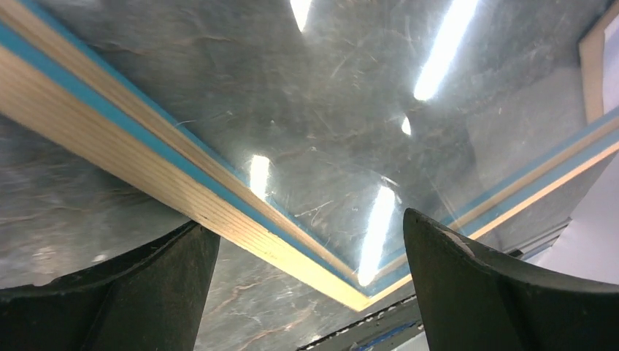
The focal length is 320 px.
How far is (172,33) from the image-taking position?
10.1 centimetres

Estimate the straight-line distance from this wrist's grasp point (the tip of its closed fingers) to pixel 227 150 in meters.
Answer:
0.05

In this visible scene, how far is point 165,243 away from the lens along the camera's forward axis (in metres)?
0.10

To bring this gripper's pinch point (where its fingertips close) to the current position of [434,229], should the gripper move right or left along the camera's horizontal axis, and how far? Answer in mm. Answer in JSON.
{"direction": "right", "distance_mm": 44}

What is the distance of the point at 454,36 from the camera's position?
170 mm

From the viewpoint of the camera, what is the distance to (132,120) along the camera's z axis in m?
0.10

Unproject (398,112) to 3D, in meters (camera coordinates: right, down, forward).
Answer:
(0.048, -0.037, 0.180)

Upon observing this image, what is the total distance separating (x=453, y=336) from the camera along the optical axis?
0.313 ft

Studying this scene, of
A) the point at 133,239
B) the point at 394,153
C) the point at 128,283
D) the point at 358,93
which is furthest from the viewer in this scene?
the point at 394,153

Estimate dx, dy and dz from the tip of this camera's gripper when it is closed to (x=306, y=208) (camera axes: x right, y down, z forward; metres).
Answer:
(-0.003, 0.000, 0.033)

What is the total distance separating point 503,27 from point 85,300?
23.2cm

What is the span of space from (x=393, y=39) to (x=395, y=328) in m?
0.36

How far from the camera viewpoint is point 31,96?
8.7 centimetres

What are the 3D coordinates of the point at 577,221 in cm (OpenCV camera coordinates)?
(51.7, 8.9, 61.5)

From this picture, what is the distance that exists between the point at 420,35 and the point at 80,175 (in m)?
0.16

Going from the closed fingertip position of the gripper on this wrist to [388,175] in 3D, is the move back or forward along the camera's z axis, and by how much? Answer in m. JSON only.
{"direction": "forward", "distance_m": 0.059}

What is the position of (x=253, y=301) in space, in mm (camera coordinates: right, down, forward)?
(-40, 81, 205)

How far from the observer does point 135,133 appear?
0.342 feet

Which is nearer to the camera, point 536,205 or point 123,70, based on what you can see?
point 123,70

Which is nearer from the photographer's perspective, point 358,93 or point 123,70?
point 123,70

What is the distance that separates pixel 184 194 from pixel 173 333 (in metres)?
0.05

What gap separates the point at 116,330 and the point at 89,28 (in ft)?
0.27

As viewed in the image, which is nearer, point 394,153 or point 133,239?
point 133,239

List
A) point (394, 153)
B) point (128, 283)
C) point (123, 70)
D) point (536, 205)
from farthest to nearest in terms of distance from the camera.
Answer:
point (536, 205), point (394, 153), point (123, 70), point (128, 283)

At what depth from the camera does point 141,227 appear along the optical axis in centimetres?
13.3

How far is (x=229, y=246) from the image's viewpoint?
16.7 centimetres

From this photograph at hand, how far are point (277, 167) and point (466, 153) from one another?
169 millimetres
